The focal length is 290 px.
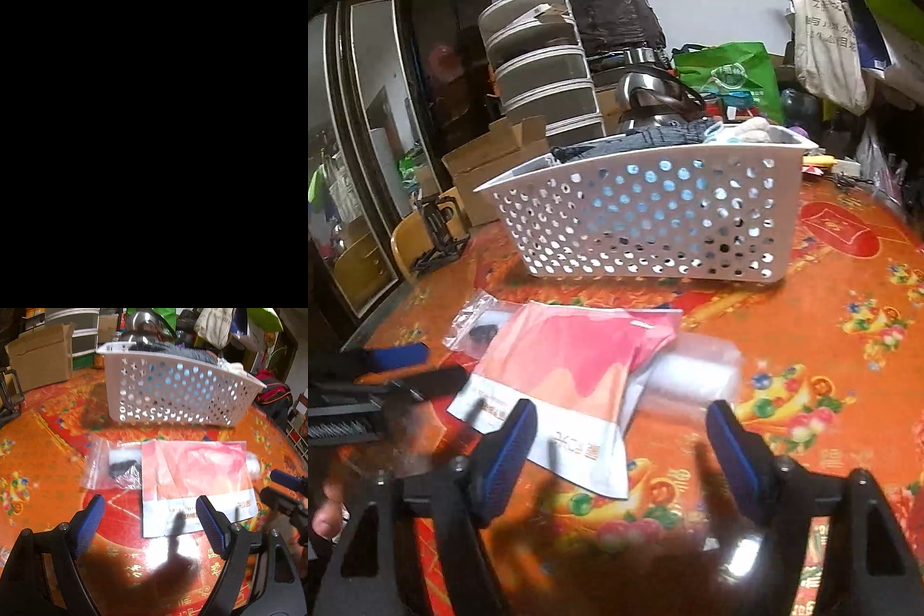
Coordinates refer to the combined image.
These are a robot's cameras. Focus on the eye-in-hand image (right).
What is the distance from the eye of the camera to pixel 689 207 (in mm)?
194

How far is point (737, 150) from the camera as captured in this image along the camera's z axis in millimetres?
151

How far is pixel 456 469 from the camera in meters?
0.068

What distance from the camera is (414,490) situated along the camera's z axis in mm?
59

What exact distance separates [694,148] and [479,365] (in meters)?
0.223

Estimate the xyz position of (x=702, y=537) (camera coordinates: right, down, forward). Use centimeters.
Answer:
(4.1, 10.8, 10.2)

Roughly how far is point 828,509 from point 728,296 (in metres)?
0.196

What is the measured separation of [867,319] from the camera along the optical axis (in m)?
0.171

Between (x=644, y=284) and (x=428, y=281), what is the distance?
404 mm

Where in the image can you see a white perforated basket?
(649, 213)

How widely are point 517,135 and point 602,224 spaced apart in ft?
1.328

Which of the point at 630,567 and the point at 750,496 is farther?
the point at 630,567

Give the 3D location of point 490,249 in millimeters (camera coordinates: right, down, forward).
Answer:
(-217, -104, 468)

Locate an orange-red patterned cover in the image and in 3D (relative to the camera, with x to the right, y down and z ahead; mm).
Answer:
[863, 356], at (174, 31, 149)

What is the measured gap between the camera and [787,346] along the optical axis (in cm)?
17.8

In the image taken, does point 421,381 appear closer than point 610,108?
Yes

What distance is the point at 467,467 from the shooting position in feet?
0.230

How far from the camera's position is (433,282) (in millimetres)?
435

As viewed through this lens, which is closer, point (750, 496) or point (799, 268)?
point (750, 496)
